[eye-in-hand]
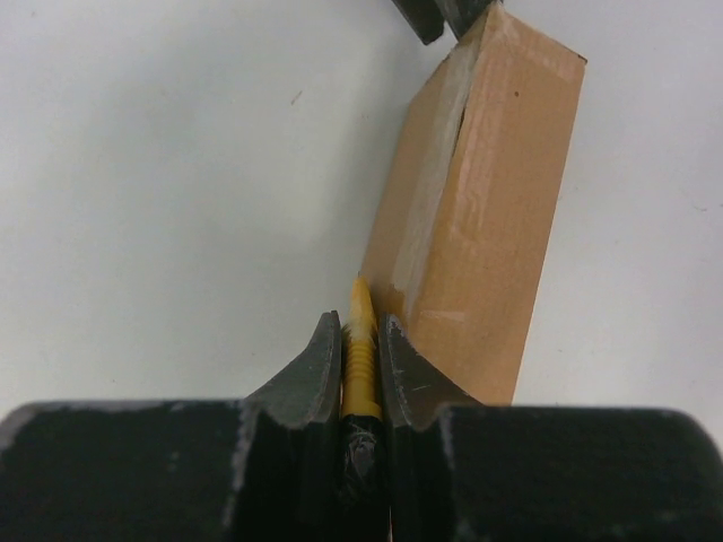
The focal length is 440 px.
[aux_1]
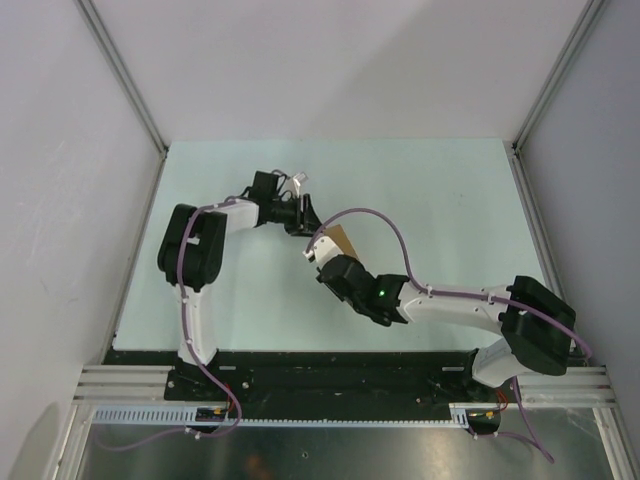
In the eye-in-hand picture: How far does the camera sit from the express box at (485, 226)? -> 16.9 centimeters
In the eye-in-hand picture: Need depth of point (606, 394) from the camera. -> 29.4 centimeters
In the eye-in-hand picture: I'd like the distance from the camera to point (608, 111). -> 30.4 centimeters
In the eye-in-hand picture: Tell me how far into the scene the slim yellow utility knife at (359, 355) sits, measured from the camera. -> 11.7 centimeters
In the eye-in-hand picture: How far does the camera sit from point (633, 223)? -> 30.5 centimeters
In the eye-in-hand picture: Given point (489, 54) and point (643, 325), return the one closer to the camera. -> point (489, 54)
